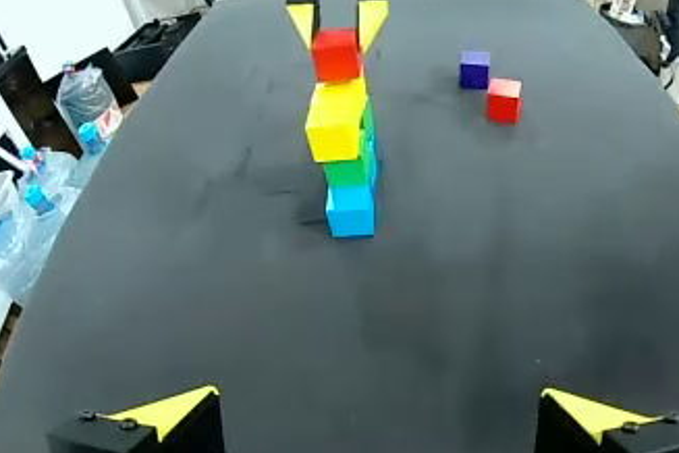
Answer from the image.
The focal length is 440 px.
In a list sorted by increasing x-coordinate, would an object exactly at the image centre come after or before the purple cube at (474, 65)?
Before.
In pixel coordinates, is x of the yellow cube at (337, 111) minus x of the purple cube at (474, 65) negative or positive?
Negative.
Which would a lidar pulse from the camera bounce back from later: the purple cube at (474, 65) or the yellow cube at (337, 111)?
The purple cube.
